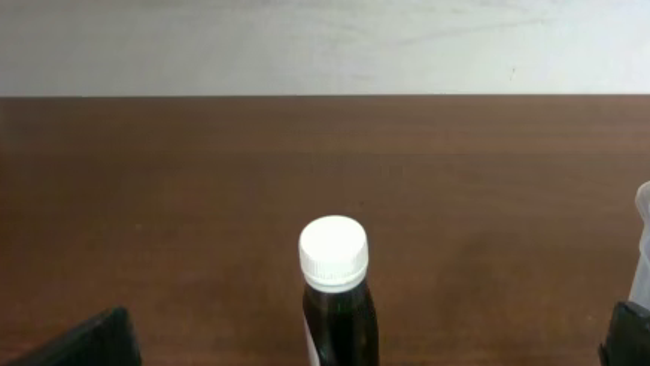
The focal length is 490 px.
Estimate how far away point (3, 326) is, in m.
0.311
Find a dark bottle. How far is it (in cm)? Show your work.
Position in the image: (333, 242)
Edge pixels: (306, 325), (374, 316)
Apparent span = sqrt((374 - 306)^2 + (325 - 316)^2) = 69 px
Real span: about 3.1 cm
Distance from the camera = focal length * real span / apparent span = 490 * 3.1 / 69 = 22.0 cm
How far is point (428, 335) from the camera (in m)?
0.300
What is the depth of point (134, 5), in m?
0.578
